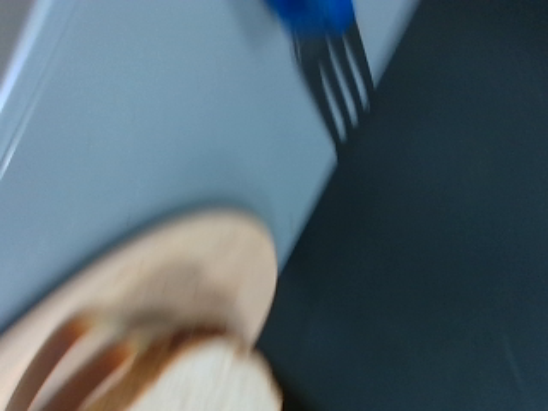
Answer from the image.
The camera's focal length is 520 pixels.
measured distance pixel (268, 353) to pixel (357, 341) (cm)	9.2
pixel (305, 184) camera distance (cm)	30.7
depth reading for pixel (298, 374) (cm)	46.3
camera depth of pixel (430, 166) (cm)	44.4
